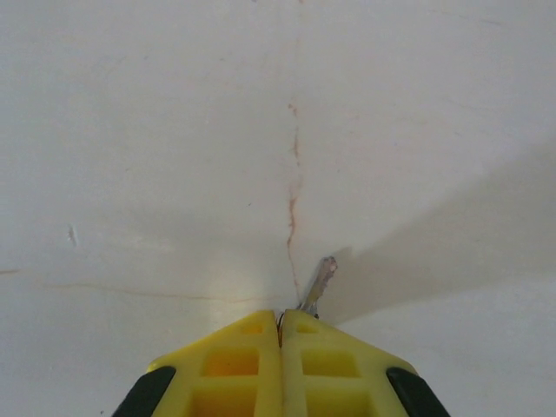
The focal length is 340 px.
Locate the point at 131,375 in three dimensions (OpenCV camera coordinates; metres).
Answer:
(-0.043, 0.050, 0.101)

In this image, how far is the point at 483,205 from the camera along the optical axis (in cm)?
9.1

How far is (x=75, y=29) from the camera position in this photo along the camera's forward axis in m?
0.079

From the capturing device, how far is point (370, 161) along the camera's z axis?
88 mm

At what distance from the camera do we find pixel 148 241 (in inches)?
3.61

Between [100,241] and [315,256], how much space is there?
5.8 centimetres

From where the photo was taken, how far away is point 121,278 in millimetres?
94

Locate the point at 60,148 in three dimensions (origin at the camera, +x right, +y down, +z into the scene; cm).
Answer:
(-5.4, -1.5, 8.5)

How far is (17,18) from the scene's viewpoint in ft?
0.257

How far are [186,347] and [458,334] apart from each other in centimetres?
7.9

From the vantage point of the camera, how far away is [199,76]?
0.269 feet

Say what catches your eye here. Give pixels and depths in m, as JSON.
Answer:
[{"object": "key", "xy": [317, 282], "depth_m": 0.095}]

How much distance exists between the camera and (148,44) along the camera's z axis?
0.263 feet

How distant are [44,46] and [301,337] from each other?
9.0 cm

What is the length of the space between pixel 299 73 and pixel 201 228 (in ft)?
0.152
